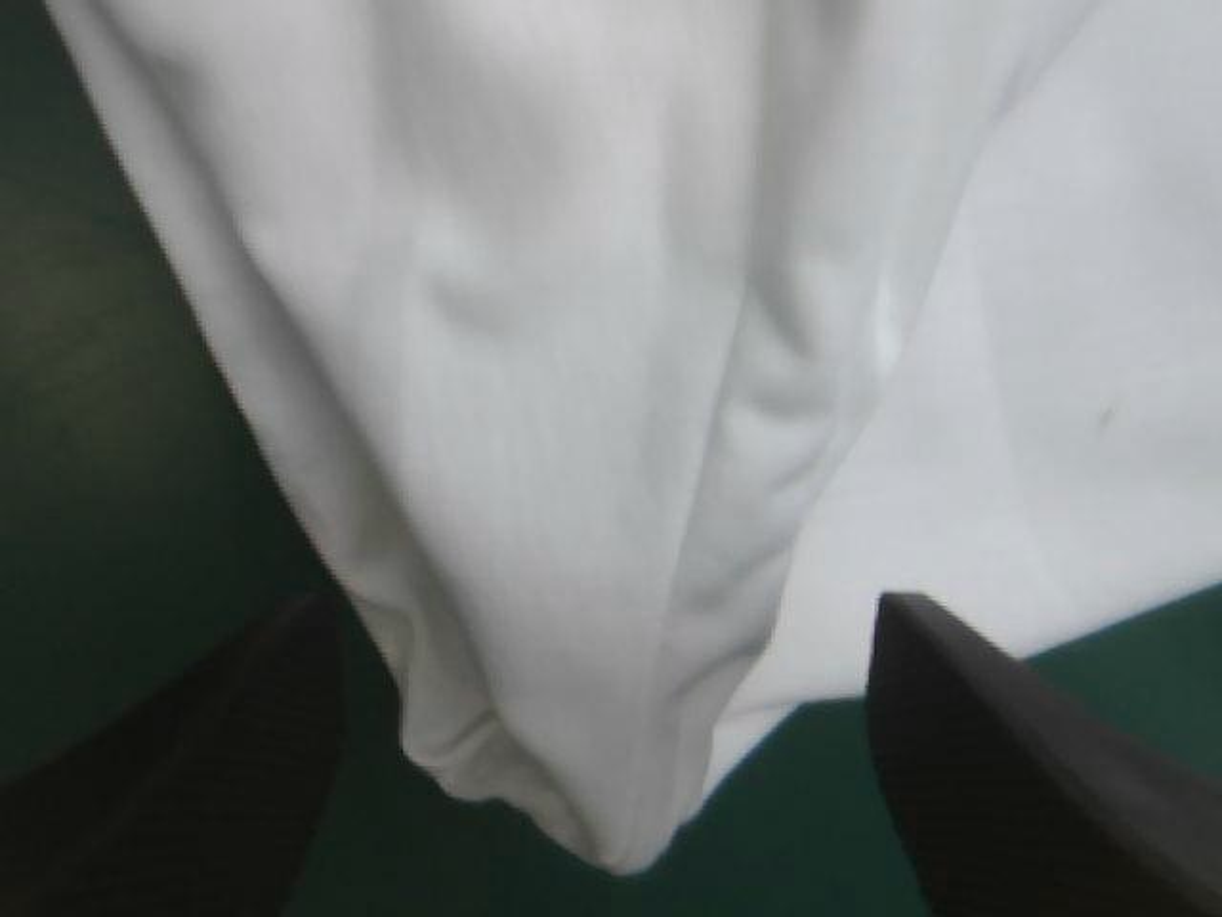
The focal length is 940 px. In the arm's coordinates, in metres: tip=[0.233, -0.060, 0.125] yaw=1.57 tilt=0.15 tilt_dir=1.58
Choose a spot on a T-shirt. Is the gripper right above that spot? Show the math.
T-shirt: pixel (611, 419)
Where the gripper would land: (604, 615)
Offset right in the picture ≈ 0.003 m
Offset up in the picture ≈ 0.025 m
Picture right, in the arm's axes = (cos(yaw), sin(yaw)) = (cos(1.57), sin(1.57)) = (0.001, 1.000)
Picture up, in the arm's axes = (-sin(yaw), cos(yaw)) = (-1.000, 0.001)
Move = offset right × picture right + offset up × picture up = 0.003 × (0.001, 1.000) + 0.025 × (-1.000, 0.001) = (-0.025, 0.003) m
Goal = tip + move = (0.233, -0.060) + (-0.025, 0.003) = (0.208, -0.057) m
Distance to move = √((-0.025)² + 0.003²) = 0.025 m
Lined up (within 0.02 m)? 0.025 ≥ 0.02, so no
